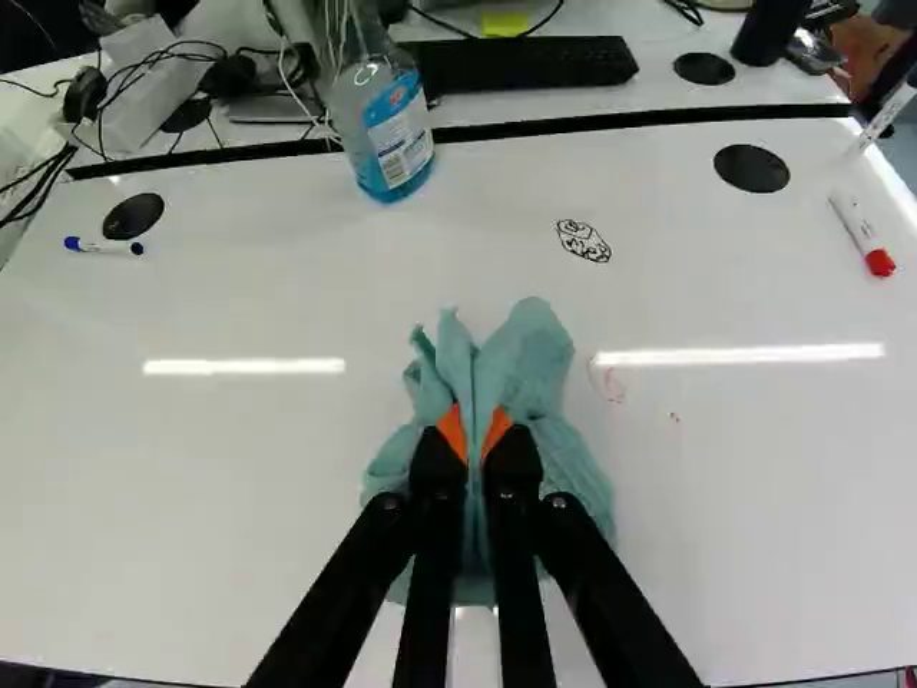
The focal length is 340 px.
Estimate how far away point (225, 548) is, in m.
0.28
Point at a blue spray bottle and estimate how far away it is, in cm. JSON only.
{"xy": [394, 136], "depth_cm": 37.8}
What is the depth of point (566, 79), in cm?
49.6
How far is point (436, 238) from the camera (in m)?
0.41
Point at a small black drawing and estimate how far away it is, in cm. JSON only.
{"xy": [583, 242], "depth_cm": 39.5}
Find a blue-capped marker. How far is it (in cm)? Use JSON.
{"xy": [103, 248], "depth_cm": 43.3}
